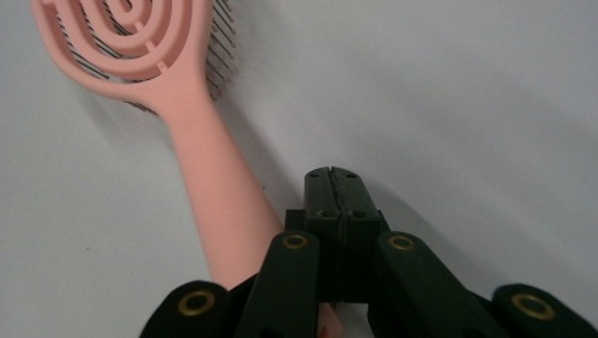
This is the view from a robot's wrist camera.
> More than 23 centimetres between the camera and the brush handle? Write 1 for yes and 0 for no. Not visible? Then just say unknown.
0
